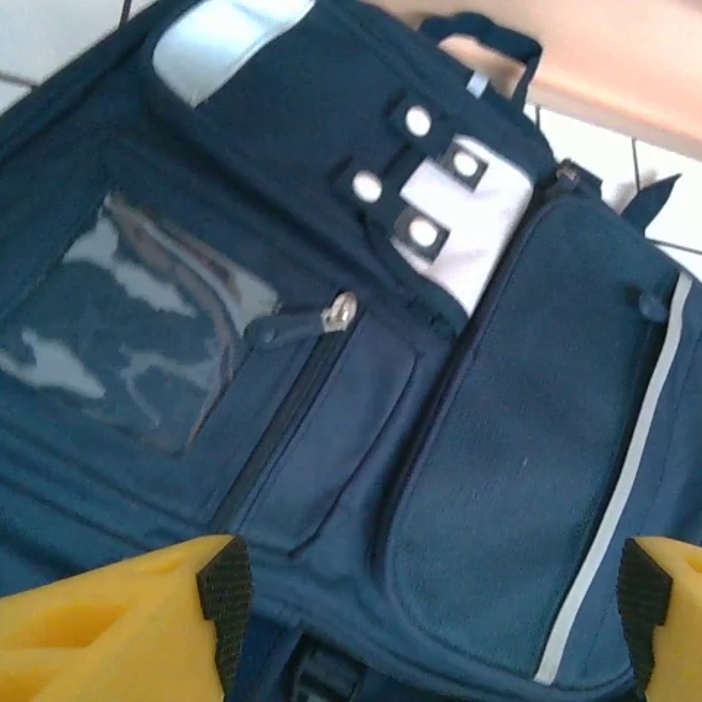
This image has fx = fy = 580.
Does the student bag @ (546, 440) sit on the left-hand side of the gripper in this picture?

No

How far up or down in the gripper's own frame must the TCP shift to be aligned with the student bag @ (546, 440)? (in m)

Down: 0.086 m

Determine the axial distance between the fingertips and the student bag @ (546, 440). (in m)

0.158 m

